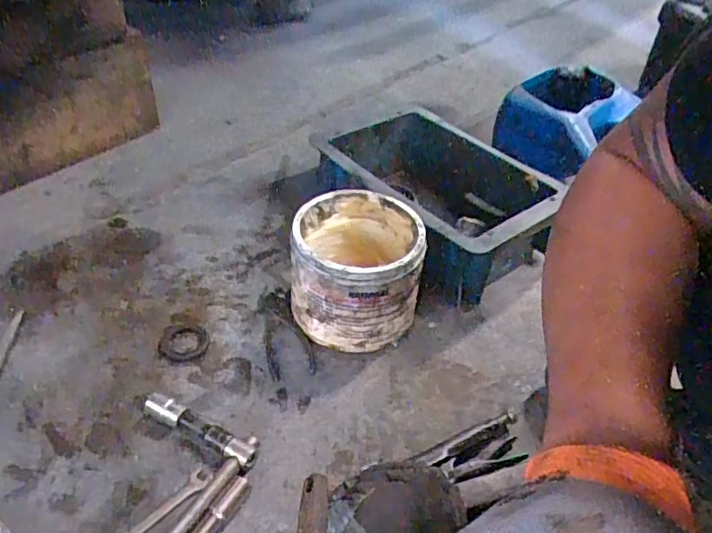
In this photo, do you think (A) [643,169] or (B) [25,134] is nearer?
(A) [643,169]

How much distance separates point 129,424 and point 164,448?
0.160ft

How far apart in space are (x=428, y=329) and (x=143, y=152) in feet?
2.540

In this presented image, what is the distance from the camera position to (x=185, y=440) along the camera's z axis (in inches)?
22.63

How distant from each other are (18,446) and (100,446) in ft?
0.262

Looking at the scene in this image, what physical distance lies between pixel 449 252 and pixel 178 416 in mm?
344

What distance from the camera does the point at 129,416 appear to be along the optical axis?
1.955ft

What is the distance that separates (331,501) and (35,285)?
1.593ft

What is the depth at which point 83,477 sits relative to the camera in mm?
555

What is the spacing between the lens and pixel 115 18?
903 millimetres

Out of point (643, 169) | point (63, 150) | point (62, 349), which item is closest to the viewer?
point (643, 169)

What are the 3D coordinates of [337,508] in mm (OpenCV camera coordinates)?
(-17, 224, 533)

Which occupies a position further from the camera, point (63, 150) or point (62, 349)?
point (63, 150)

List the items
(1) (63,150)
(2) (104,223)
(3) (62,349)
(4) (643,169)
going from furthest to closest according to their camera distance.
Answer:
1. (1) (63,150)
2. (2) (104,223)
3. (3) (62,349)
4. (4) (643,169)

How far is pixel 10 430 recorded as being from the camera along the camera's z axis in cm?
58.6

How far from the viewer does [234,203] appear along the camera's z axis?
910mm

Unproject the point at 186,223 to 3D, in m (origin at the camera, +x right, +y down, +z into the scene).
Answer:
(-0.254, -0.065, 0.861)

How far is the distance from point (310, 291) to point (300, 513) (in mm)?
229

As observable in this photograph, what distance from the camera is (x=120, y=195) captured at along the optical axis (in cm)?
91.9

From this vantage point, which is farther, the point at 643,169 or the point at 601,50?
the point at 601,50

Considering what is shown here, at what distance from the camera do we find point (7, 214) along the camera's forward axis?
2.782 ft

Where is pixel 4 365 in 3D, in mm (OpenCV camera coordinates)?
(-388, 110, 634)

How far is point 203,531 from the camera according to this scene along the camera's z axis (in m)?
0.511
